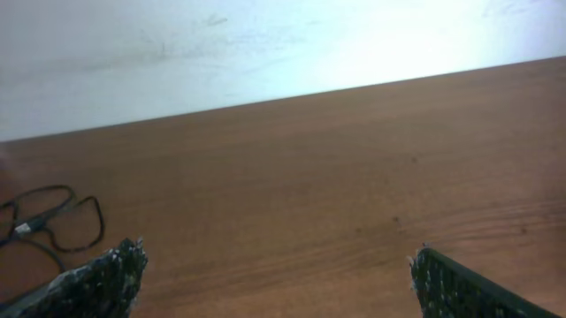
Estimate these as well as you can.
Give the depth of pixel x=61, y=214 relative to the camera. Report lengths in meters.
Around 0.403 meters.
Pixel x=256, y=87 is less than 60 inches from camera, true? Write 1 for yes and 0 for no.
1
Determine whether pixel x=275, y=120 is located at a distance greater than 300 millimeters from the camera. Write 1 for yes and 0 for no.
1
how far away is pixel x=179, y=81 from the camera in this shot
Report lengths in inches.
The depth is 22.9 inches.
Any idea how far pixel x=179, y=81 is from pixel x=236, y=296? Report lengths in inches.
It's about 17.7 inches.
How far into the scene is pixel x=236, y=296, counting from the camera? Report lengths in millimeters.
284 millimeters, roughly.
